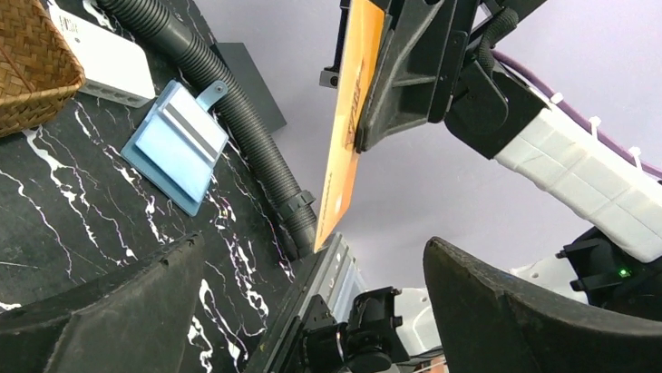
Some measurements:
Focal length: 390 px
If the robot was trying to centre the woven brown basket at (16, 103), did its aim overshoot to the left?
no
If the woven brown basket at (16, 103) were pushed directly away from the centre of the photo, which way would it move in the image, right or left?
left
